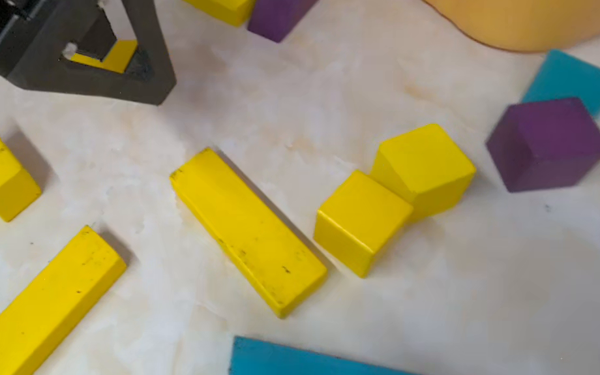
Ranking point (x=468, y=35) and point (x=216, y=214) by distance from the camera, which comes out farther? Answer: point (x=468, y=35)
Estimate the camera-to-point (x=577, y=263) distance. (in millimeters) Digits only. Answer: 243
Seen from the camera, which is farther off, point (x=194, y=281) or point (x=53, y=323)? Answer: point (x=194, y=281)
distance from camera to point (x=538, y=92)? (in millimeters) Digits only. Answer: 270
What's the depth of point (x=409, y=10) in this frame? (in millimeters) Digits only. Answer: 326
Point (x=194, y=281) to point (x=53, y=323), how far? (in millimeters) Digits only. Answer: 74
